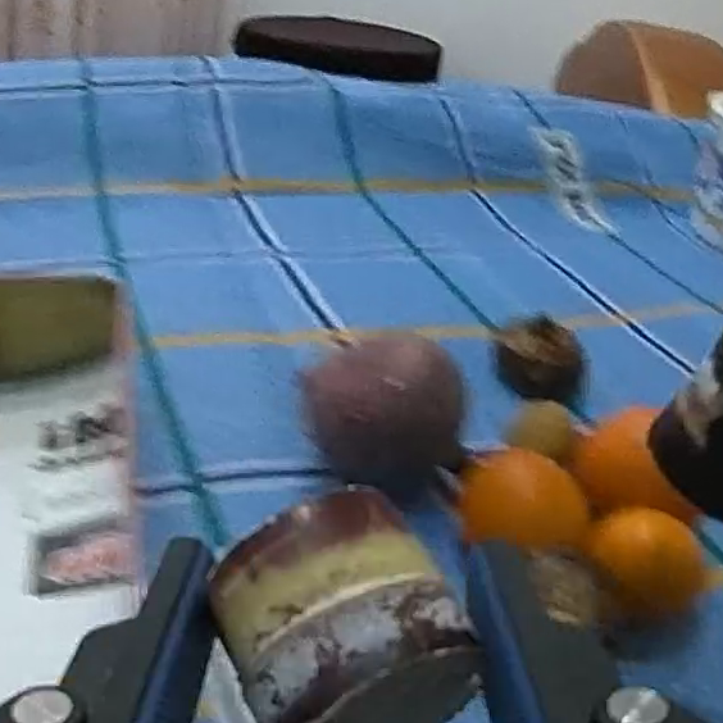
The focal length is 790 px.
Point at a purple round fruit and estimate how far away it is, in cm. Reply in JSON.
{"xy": [380, 400], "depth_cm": 22.6}
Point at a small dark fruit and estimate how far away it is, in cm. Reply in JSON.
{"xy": [537, 359], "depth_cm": 30.4}
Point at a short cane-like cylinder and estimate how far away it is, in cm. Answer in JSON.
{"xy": [350, 640], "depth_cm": 9.1}
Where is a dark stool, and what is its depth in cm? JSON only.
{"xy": [339, 44], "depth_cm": 204.0}
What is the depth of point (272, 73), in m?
0.481
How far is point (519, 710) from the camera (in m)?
0.081
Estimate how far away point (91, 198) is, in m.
0.410
